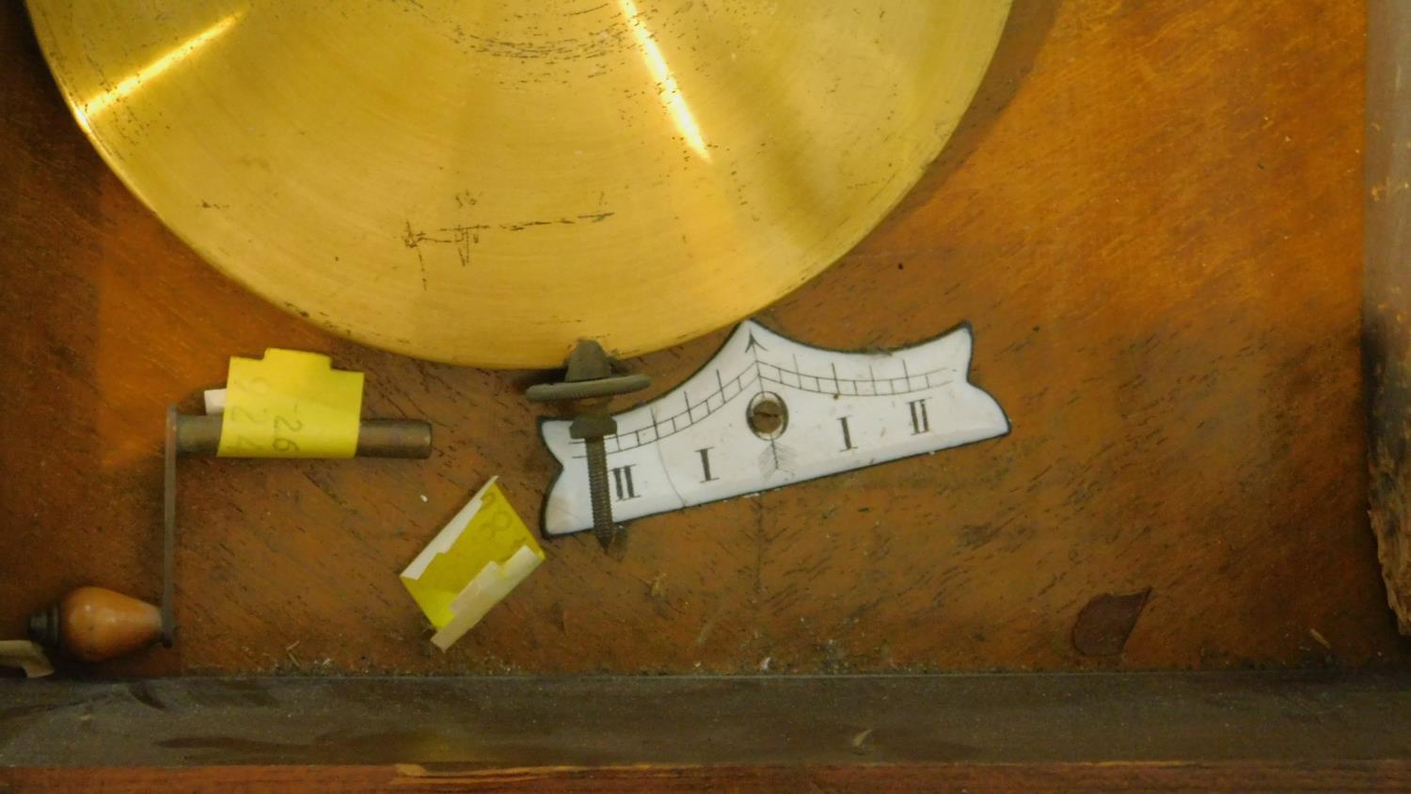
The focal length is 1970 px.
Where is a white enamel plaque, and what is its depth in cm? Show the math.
Position in the image: (776, 421)
Edge pixels: (552, 485), (967, 380)
Apparent span = √((967 − 552)² + (485 − 380)²) = 428 px
Real span ≈ 9.4 cm
Depth = focal length × real span / apparent span = 1970 × 9.4 / 428 = 43.3 cm
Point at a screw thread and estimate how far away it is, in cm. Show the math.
Position in the image: (598, 484)
Edge pixels: (594, 438), (603, 531)
Apparent span = √((603 − 594)² + (531 − 438)²) = 93 px
Real span ≈ 2.0 cm
Depth = focal length × real span / apparent span = 1970 × 2.0 / 93 = 42.4 cm
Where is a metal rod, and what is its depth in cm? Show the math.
Position in the image: (367, 437)
Edge pixels: (178, 435), (429, 440)
Apparent span = √((429 − 178)² + (440 − 435)²) = 251 px
Real span ≈ 5.4 cm
Depth = focal length × real span / apparent span = 1970 × 5.4 / 251 = 42.4 cm
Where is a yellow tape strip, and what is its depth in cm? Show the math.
Position in the image: (471, 564)
Edge pixels: (432, 641), (513, 506)
Apparent span = √((513 − 432)² + (641 − 506)²) = 157 px
Real span ≈ 3.4 cm
Depth = focal length × real span / apparent span = 1970 × 3.4 / 157 = 42.7 cm
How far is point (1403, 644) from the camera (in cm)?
43.9
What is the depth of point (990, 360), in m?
0.44
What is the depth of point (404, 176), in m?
0.39
